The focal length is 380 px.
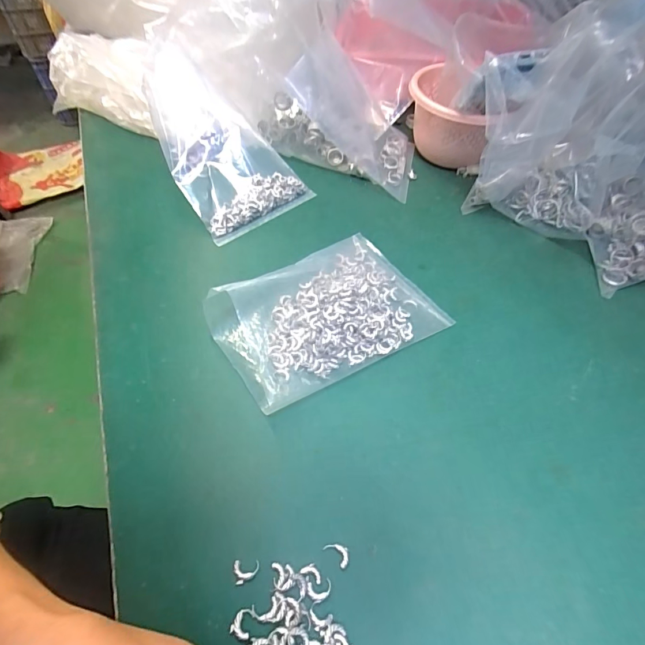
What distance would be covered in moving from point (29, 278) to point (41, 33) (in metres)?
1.192

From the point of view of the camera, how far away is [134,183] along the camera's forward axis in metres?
0.472

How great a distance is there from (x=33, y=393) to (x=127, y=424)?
1054 mm

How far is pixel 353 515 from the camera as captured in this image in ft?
0.864

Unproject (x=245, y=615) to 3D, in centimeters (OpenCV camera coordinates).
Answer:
(-4.6, 17.3, 22.7)

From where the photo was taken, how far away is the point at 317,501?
26.8 cm

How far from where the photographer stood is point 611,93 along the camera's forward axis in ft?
1.146

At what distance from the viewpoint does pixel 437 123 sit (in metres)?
0.470

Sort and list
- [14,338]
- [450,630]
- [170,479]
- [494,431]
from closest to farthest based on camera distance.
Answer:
1. [450,630]
2. [170,479]
3. [494,431]
4. [14,338]

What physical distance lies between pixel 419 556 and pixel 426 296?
228 mm

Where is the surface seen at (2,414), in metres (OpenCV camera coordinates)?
(-0.876, 0.252, 1.048)

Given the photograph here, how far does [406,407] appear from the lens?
12.34 inches

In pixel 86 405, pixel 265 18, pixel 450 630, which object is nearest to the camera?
pixel 450 630

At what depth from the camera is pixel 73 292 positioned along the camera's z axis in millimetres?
1338

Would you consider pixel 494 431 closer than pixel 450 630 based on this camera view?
No

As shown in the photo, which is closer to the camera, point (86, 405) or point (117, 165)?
point (117, 165)

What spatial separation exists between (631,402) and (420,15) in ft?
1.840

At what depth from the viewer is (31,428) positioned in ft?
3.419

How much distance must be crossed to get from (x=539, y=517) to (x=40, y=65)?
2.415 metres

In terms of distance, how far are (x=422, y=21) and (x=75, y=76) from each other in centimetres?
49.3

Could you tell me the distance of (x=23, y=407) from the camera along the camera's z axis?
1.066 m

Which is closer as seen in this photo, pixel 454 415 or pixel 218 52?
pixel 454 415

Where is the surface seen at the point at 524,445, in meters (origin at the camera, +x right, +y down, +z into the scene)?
(0.159, 0.097, 0.303)
